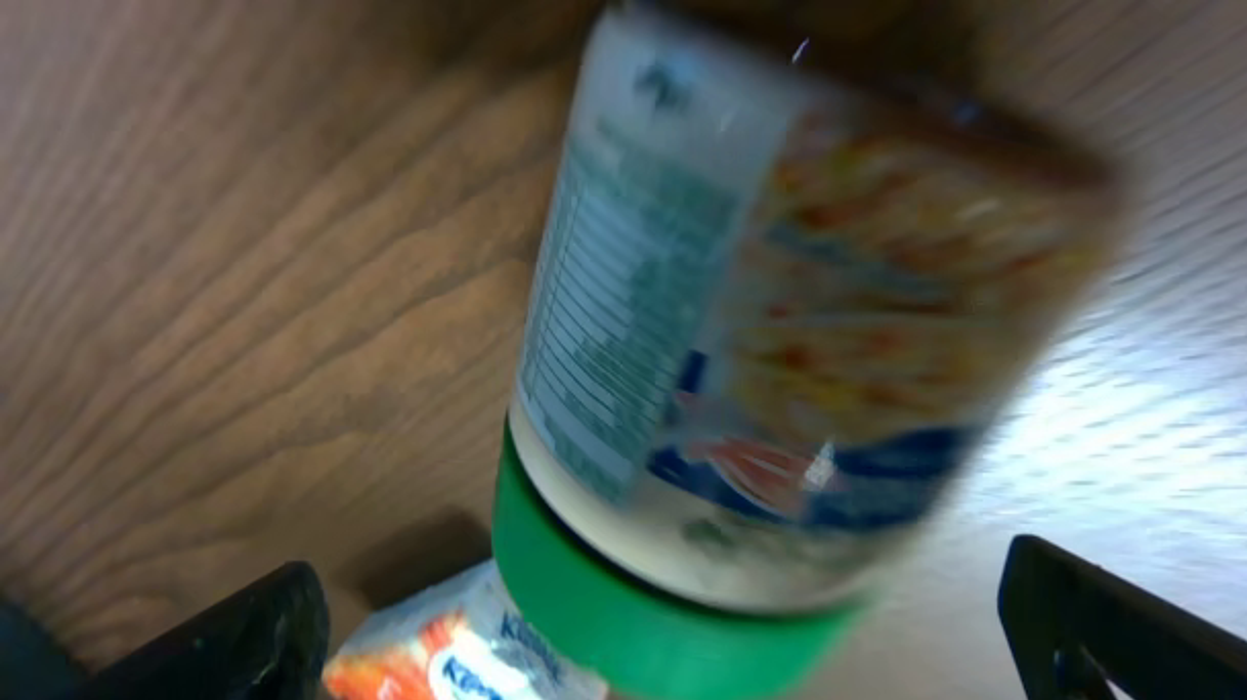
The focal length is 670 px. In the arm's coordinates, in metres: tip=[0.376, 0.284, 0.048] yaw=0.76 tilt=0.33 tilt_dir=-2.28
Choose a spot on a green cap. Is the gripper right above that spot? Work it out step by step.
Green cap: pixel (684, 655)
Where the gripper would land: (647, 609)
Error right in the picture: about 0.006 m
Error up in the picture: about -0.002 m
Picture right, in the arm's axes = (cos(yaw), sin(yaw)) = (cos(0.76), sin(0.76)) = (0.725, 0.689)
Picture up, in the arm's axes = (-sin(yaw), cos(yaw)) = (-0.689, 0.725)
Move = error right * picture right + error up * picture up = 0.006 * (0.725, 0.689) + (-0.002) * (-0.689, 0.725) = (0.006, 0.003) m
New position = tip + move = (0.376, 0.284) + (0.006, 0.003) = (0.382, 0.287) m
Length of the move = sqrt(0.006^2 + 0.003^2) = 0.007 m
Lined up (within 0.02 m)? 0.007 < 0.02, so yes
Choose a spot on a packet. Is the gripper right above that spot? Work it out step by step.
Packet: pixel (443, 672)
Where the gripper would land: (647, 609)
Error right in the picture: about -0.071 m
Error up in the picture: about -0.082 m
Picture right, in the arm's axes = (cos(yaw), sin(yaw)) = (cos(0.76), sin(0.76)) = (0.725, 0.689)
Picture up, in the arm's axes = (-sin(yaw), cos(yaw)) = (-0.689, 0.725)
Move = error right * picture right + error up * picture up = -0.071 * (0.725, 0.689) + (-0.082) * (-0.689, 0.725) = (0.005, -0.108) m
New position = tip + move = (0.376, 0.284) + (0.005, -0.108) = (0.381, 0.176) m
Length of the move = sqrt(0.005^2 + (-0.108)^2) = 0.108 m
Lined up (within 0.02 m)? 0.108 >= 0.02, so no
